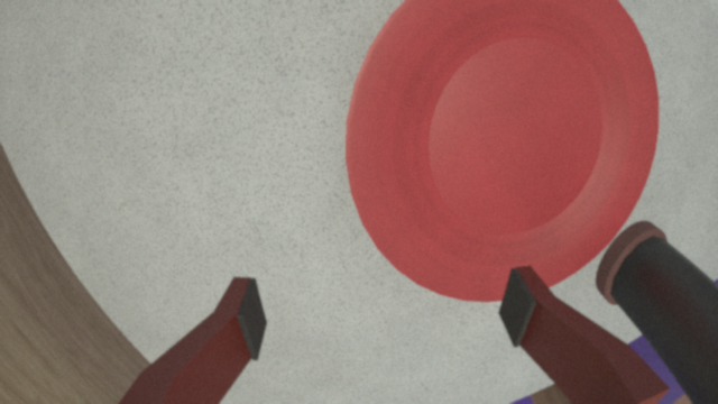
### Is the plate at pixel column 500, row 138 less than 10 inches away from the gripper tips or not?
yep

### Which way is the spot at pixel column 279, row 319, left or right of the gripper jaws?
left

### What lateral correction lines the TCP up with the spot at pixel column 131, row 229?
left by 7.2 inches

